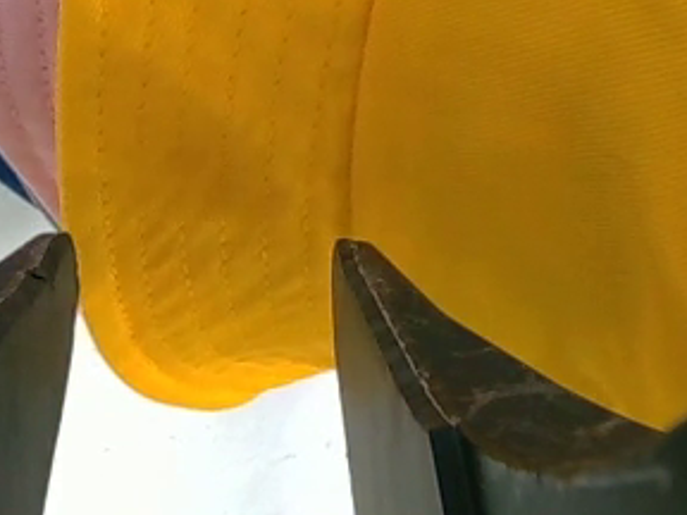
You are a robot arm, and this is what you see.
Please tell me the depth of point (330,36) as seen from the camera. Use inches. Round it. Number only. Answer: 6
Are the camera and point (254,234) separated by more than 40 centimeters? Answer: no
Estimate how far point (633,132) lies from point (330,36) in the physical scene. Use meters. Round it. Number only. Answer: 0.05
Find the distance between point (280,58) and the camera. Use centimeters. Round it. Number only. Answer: 14
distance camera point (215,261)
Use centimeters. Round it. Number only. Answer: 16
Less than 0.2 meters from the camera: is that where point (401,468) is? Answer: yes
